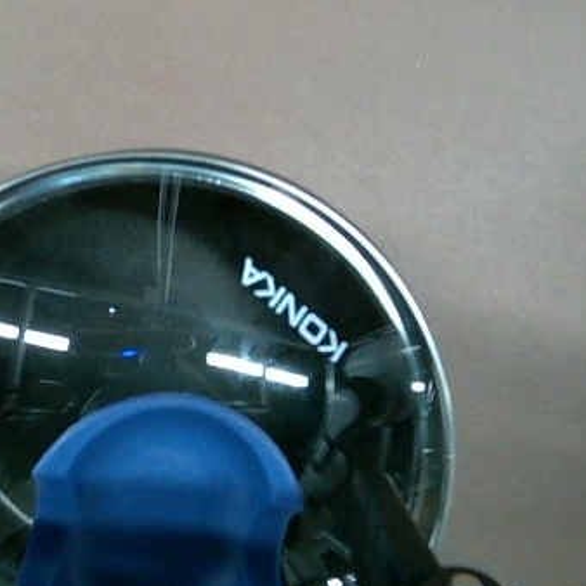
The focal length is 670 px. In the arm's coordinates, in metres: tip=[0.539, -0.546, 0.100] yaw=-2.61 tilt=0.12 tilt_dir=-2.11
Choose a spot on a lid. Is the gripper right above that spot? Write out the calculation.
Lid: at (106, 281)
Where the gripper would land: (155, 509)
Gap right in the image ≈ -0.011 m
Gap up in the image ≈ 0.054 m
Image right, in the arm's axes = (cos(yaw), sin(yaw)) = (cos(-2.61), sin(-2.61)) = (-0.862, -0.507)
Image up, in the arm's axes = (-sin(yaw), cos(yaw)) = (0.507, -0.862)
Move = gap right · image right + gap up · image up = -0.011 · (-0.862, -0.507) + 0.054 · (0.507, -0.862) = (0.037, -0.041) m
Goal = tip + move = (0.539, -0.546) + (0.037, -0.041) = (0.576, -0.587) m
Distance to move = √(0.037² + (-0.041)²) = 0.055 m
Lined up (within 0.02 m)? 0.055 ≥ 0.02, so no
